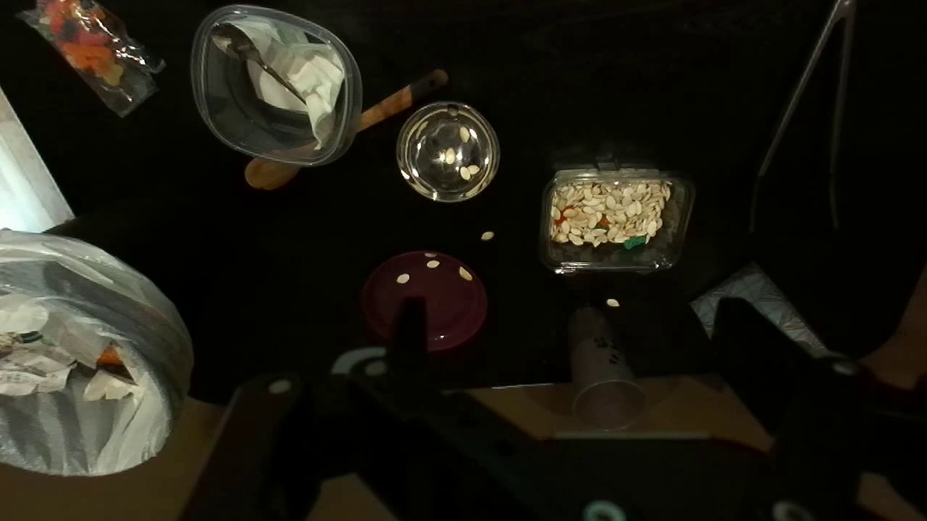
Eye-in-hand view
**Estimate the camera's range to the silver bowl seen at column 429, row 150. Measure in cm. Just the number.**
64.1

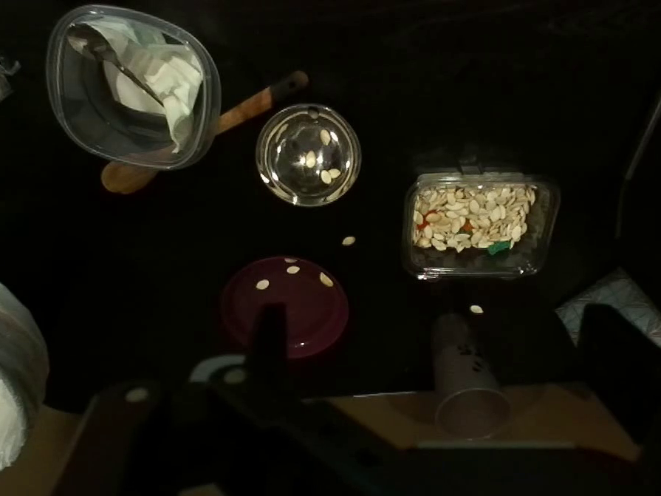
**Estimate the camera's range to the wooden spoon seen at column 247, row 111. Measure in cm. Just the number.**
64.4

